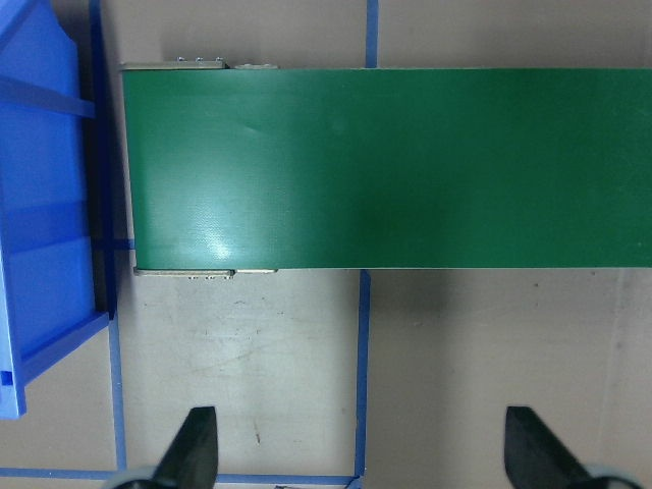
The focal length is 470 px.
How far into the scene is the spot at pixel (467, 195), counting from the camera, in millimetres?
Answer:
359 millimetres
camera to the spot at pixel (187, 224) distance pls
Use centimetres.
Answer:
36.5 centimetres
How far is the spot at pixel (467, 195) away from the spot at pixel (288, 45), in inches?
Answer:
7.9 inches
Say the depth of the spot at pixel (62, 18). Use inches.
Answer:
16.0 inches
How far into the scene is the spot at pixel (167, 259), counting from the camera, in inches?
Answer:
14.5 inches
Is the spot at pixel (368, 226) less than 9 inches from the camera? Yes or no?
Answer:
no
